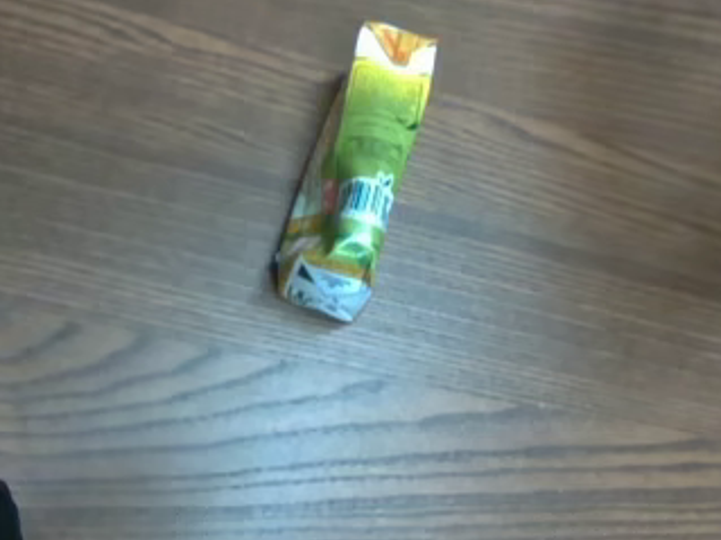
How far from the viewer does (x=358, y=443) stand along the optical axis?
0.340m

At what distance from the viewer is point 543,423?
36.4 centimetres

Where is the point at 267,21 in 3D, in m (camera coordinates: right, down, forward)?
(-0.049, -0.132, 0.390)

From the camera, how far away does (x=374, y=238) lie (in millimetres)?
310

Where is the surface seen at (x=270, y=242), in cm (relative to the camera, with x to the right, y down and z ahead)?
(-4.3, -1.3, 35.6)

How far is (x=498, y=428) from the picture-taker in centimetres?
35.8

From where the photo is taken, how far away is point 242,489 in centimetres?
32.3

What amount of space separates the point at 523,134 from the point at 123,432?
10.17 inches

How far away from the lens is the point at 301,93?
383 mm

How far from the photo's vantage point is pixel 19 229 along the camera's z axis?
0.331 metres

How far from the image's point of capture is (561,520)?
1.157 feet

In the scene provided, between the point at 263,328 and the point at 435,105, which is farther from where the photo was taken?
the point at 435,105

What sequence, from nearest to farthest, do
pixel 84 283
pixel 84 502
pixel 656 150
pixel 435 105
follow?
1. pixel 84 502
2. pixel 84 283
3. pixel 435 105
4. pixel 656 150

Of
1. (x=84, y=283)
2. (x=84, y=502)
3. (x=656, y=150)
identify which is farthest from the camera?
(x=656, y=150)

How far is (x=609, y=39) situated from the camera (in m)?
0.444

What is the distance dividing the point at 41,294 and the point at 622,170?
0.313 meters

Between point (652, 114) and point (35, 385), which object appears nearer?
point (35, 385)

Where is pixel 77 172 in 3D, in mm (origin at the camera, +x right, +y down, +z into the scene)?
(-130, -45, 344)

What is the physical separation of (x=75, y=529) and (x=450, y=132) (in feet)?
0.861

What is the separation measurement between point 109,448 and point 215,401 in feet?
0.156

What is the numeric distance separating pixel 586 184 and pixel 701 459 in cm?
16.0

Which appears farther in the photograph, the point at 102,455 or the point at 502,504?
the point at 502,504

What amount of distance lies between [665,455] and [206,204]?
0.870ft
